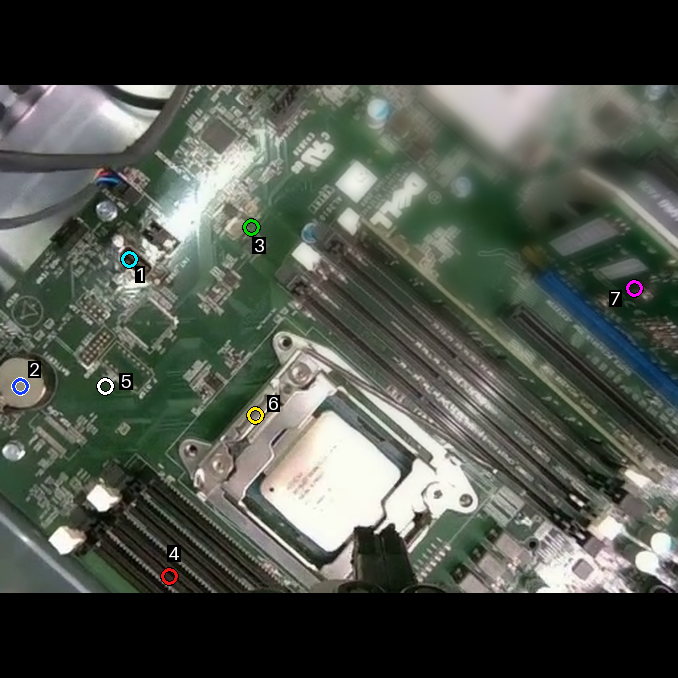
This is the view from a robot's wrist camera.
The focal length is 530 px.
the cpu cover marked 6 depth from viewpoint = 19.7cm.
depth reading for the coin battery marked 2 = 19.4cm.
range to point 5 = 20.2cm.
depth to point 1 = 19.2cm.
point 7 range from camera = 16.3cm.
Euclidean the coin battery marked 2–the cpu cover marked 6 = 9.0cm.
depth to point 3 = 20.5cm.
